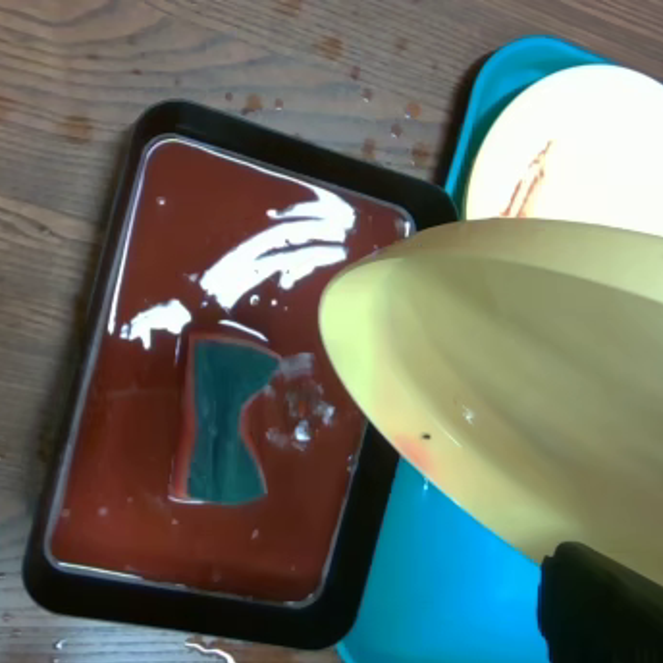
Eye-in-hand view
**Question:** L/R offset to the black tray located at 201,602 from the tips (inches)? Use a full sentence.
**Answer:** The lateral move that lines the hand up with the black tray located at 201,602 is 0.9 inches to the left.

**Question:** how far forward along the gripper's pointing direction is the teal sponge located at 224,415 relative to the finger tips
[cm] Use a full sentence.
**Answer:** For the fingertips to be even with the teal sponge located at 224,415, the arm must advance 22.4 centimeters.

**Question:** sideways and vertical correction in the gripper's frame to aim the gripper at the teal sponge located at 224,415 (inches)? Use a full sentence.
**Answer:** The in-plane displacement from the gripper axis to the teal sponge located at 224,415 amounts to 0.3 inches to the left and 4.5 inches down.

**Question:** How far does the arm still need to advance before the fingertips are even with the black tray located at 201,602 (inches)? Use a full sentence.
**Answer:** In the gripper's forward direction, the gap from the tips to the black tray located at 201,602 measures 7.7 inches.

